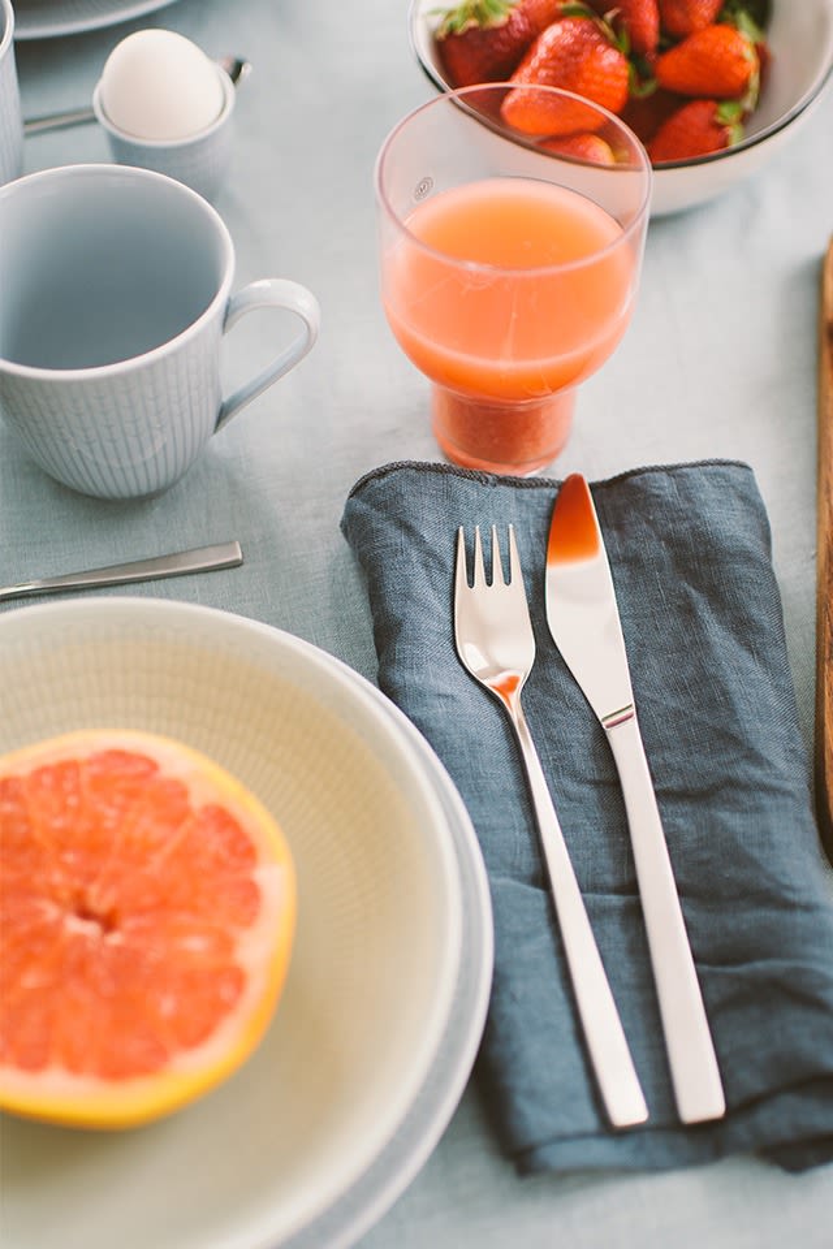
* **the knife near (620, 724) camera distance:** 50.7 cm
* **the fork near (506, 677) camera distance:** 51.5 cm
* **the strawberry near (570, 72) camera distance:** 61.6 cm
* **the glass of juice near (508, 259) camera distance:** 55.9 cm
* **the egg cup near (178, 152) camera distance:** 60.5 cm
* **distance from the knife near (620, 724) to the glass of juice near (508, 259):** 15.5 cm
